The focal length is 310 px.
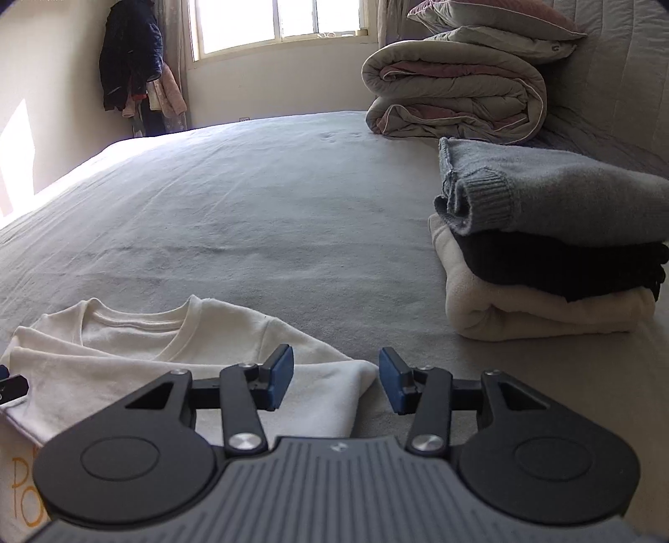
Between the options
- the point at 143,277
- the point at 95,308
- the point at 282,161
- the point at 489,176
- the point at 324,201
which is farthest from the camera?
the point at 282,161

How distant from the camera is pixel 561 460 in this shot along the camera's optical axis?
41 millimetres

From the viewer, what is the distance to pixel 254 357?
0.632 ft

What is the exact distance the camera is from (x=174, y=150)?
658mm

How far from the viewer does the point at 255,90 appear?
79.84 inches

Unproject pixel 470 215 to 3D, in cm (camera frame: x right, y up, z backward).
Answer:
(6.9, 3.2, -15.0)

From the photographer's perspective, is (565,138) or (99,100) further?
(99,100)

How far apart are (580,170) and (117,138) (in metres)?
2.645

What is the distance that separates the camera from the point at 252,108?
211.6 centimetres

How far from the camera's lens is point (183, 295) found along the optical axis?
0.246 m

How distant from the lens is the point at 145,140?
2.724 ft

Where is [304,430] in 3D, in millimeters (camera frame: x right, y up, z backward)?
(-16, -74, -137)

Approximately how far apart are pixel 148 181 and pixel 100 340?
40.5cm

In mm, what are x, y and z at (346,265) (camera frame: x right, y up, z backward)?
(9, 11, -281)

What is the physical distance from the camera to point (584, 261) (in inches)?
6.13

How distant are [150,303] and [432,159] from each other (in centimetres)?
53.6

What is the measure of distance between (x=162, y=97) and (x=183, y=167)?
200.1cm

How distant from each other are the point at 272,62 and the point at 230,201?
216.2 cm

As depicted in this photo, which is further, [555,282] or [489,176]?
[555,282]

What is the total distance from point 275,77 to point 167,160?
1864 millimetres

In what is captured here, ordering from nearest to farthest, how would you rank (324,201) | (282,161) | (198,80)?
(324,201) → (282,161) → (198,80)

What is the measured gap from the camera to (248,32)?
1.785 meters

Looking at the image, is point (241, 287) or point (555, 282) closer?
point (555, 282)
